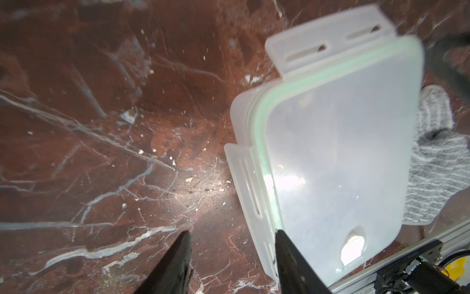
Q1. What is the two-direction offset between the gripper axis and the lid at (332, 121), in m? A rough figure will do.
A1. right: 0.06, up: 0.05

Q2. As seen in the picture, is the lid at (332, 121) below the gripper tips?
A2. no

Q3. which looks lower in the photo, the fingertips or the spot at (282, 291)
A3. the spot at (282, 291)

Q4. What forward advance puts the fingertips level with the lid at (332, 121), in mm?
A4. 40

